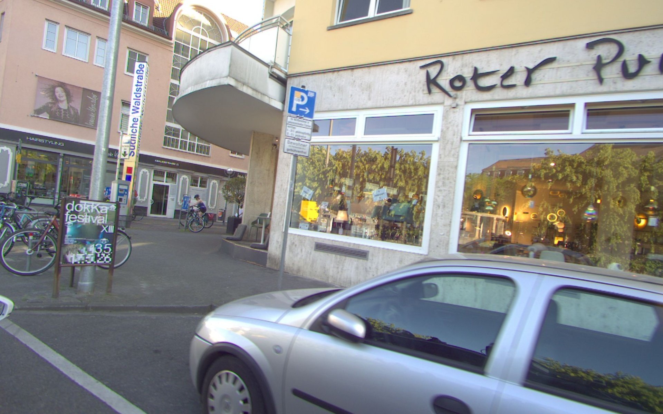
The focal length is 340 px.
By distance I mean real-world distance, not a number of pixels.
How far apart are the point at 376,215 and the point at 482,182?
5.52 m

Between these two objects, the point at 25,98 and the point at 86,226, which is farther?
the point at 25,98

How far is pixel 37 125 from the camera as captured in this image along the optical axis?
18355mm

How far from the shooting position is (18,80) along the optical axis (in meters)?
17.8

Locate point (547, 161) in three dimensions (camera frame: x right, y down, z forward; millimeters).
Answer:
(7151, -1756, 11352)

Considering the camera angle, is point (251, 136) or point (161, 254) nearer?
point (161, 254)

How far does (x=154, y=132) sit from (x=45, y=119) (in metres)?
5.34

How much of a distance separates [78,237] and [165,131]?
2020 centimetres

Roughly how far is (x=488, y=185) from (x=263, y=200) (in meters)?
6.57

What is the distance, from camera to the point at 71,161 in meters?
19.6

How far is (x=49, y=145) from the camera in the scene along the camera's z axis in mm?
18640

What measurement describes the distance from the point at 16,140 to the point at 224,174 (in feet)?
36.7

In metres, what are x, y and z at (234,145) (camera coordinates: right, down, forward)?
(-3.80, -2.64, 13.11)

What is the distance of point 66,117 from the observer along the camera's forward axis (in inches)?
751

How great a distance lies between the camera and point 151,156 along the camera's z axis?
71.3 feet

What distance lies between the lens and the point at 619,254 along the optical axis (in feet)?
29.3

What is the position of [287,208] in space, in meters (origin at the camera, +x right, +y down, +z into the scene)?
(-1.03, -0.17, 7.67)

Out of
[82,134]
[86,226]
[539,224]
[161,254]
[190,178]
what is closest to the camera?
[86,226]

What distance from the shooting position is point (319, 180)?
345 inches

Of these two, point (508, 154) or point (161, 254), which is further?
point (508, 154)

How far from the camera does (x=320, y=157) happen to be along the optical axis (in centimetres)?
870

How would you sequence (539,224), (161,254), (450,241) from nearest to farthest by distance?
(450,241) → (161,254) → (539,224)

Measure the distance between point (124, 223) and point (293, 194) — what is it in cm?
330
